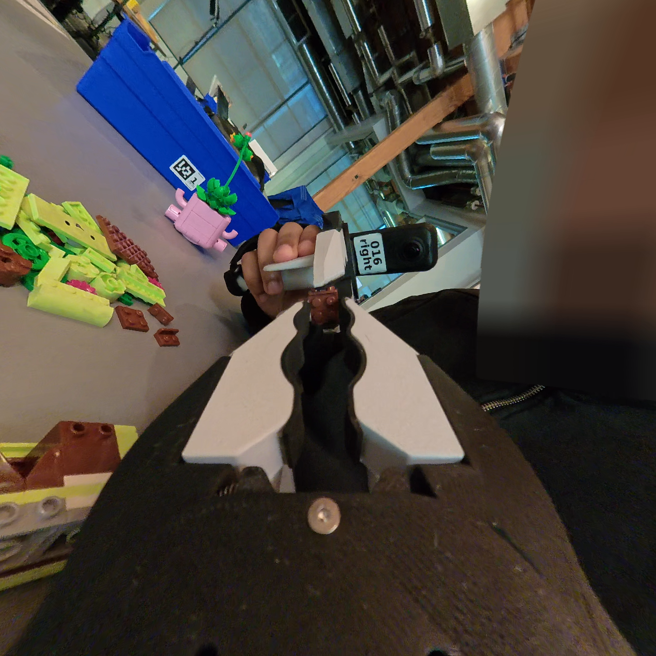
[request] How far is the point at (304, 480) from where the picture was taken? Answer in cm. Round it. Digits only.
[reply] 22
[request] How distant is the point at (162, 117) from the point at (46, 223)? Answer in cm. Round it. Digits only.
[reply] 33
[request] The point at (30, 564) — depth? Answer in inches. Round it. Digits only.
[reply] 3
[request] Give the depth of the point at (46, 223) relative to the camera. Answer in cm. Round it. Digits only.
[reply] 14
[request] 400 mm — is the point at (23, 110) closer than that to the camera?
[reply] yep
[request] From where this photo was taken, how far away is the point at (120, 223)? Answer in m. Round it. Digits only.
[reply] 0.24
